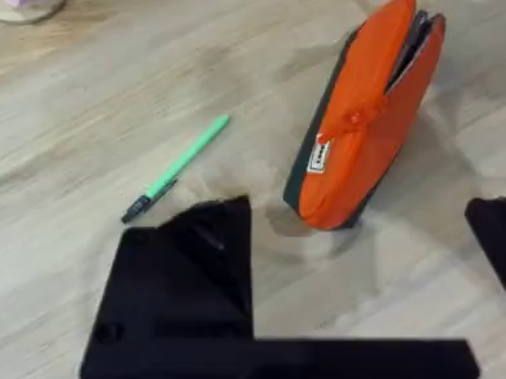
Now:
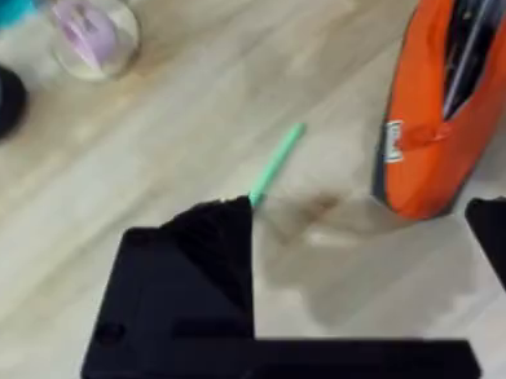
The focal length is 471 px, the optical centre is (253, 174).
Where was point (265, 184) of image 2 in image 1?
[182, 169]
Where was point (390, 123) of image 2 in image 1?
[318, 134]
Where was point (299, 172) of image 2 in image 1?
[218, 164]
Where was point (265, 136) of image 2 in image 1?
[190, 120]
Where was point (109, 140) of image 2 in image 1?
[12, 89]
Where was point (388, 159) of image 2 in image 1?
[310, 169]
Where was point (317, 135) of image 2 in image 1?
[242, 130]
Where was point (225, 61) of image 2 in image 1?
[161, 35]
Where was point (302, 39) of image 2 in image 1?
[243, 32]
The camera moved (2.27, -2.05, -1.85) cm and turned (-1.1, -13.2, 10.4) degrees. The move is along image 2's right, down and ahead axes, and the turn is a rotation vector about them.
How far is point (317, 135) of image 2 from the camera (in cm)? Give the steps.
Same point in image 1: (242, 130)
Lens distortion: small
Without the rotation = (242, 130) rotated by (1.1, 13.2, -10.4) degrees = (343, 113)
Shift in x = 343 − 317 = 26 px
Pixels from centre = 343 − 253 = 90 px
Depth = (focal length × move right − pixels from centre × move ahead) ÷ shift = (471 × 2.27 − 90 × (-1.85)) ÷ 26 = (1069.17 − (-166.5)) ÷ 26 = 1235.67 ÷ 26 = 47.5 cm
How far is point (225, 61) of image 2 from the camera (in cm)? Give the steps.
Same point in image 1: (161, 35)
Lens distortion: small
Without the rotation = (161, 35) rotated by (1.1, 13.2, -10.4) degrees = (246, 37)
Shift in y = 37 − 61 = -24 px
Pixels from centre = 37 − 174 = -137 px
Depth = (focal length × move down − pixels from centre × move ahead) ÷ shift = (471 × (-2.05) − (-137) × (-1.85)) ÷ (-24) = (-965.55 − 253.45) ÷ (-24) = -1219 ÷ (-24) = 50.8 cm
